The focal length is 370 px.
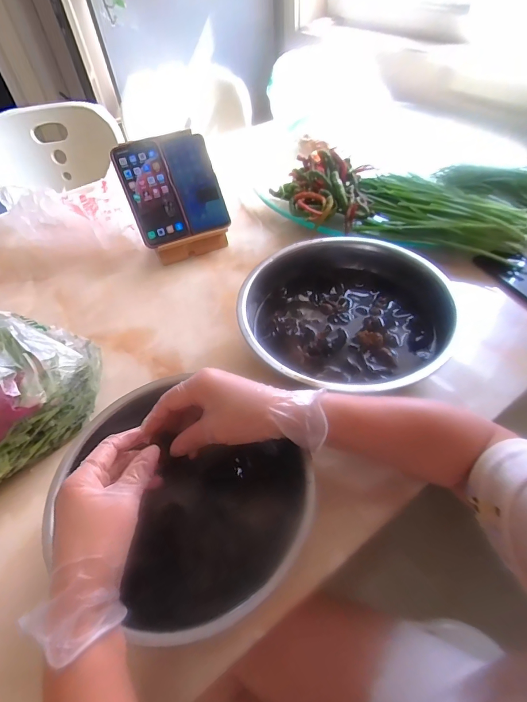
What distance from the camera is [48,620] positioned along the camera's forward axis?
22.2 centimetres

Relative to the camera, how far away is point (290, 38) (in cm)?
134.9

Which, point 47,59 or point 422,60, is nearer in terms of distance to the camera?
point 422,60

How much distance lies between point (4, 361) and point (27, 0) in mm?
1751

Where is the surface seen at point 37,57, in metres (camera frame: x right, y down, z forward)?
(-0.902, -1.172, 1.489)

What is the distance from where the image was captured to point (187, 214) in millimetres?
645

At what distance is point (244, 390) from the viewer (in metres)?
0.303

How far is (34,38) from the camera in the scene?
4.780 feet

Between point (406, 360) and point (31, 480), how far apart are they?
451 mm

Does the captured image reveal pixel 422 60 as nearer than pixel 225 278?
No

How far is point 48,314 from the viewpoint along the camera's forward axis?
0.595m

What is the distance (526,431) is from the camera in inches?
32.36

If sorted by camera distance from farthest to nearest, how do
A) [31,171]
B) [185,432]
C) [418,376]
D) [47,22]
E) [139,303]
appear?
[47,22] > [31,171] > [139,303] > [418,376] > [185,432]

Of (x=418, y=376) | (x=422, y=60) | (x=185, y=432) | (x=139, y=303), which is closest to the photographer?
(x=185, y=432)

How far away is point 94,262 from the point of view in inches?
27.27

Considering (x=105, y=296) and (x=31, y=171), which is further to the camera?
(x=31, y=171)

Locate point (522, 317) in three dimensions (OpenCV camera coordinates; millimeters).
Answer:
(392, -51, 566)

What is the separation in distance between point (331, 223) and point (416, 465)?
0.462 meters

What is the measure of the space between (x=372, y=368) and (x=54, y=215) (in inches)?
22.80

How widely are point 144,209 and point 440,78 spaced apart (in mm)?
855

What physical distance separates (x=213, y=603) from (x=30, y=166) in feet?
4.312

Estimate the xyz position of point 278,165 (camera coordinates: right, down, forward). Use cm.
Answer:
(3.2, -41.1, 82.8)

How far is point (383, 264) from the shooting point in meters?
0.528
